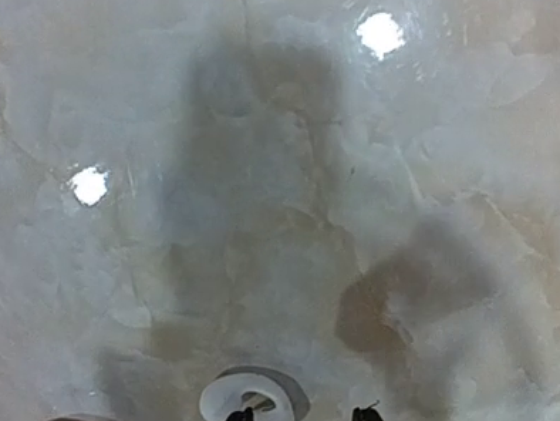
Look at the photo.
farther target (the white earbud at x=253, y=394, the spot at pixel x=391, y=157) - the white earbud at x=253, y=394
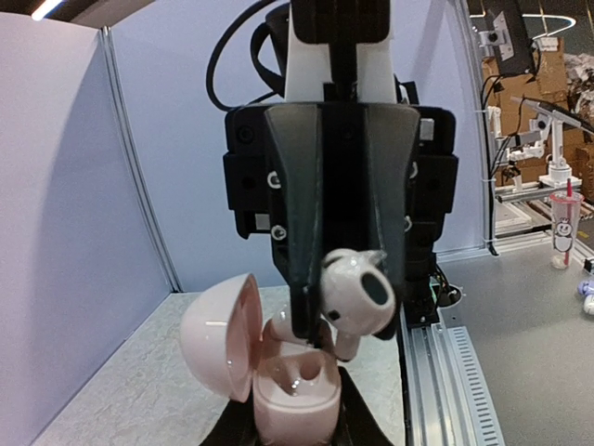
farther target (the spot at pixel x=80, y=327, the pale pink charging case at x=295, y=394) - the spot at pixel x=80, y=327
